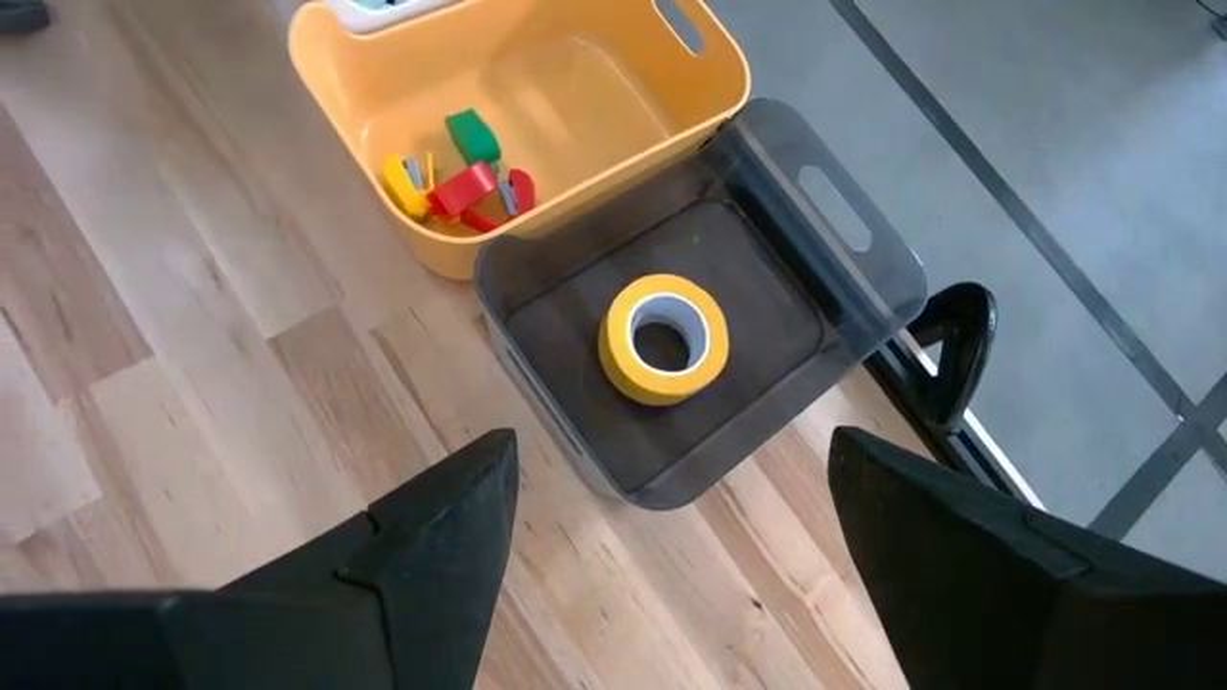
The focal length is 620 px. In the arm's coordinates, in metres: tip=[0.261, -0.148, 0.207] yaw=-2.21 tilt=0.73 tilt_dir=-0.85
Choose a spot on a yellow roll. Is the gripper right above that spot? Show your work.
Yellow roll: at (662, 298)
Spot straight below the gripper: (565, 528)
Offset right in the picture ≈ 0.039 m
Offset up in the picture ≈ 0.105 m
Picture right, in the arm's axes = (cos(yaw), sin(yaw)) = (cos(-2.21), sin(-2.21)) = (-0.597, -0.803)
Picture up, in the arm's axes = (-sin(yaw), cos(yaw)) = (0.803, -0.597)
Move = offset right × picture right + offset up × picture up = 0.039 × (-0.597, -0.803) + 0.105 × (0.803, -0.597) = (0.061, -0.094) m
New position = tip + move = (0.261, -0.148) + (0.061, -0.094) = (0.322, -0.242) m
Length of the move = √(0.061² + (-0.094)²) = 0.112 m
Lined up (within 0.02 m)? 0.112 ≥ 0.02, so no
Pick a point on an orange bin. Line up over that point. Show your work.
Orange bin: at (589, 87)
Spot straight below the gripper: (565, 528)
Offset right in the picture ≈ 0.005 m
Offset up in the picture ≈ 0.268 m
Picture right, in the arm's axes = (cos(yaw), sin(yaw)) = (cos(-2.21), sin(-2.21)) = (-0.597, -0.803)
Picture up, in the arm's axes = (-sin(yaw), cos(yaw)) = (0.803, -0.597)
Move = offset right × picture right + offset up × picture up = 0.005 × (-0.597, -0.803) + 0.268 × (0.803, -0.597) = (0.212, -0.164) m
New position = tip + move = (0.261, -0.148) + (0.212, -0.164) = (0.473, -0.312) m
Length of the move = √(0.212² + (-0.164)²) = 0.268 m
Lined up before the move (within 0.02 m)? 0.268 ≥ 0.02, so no
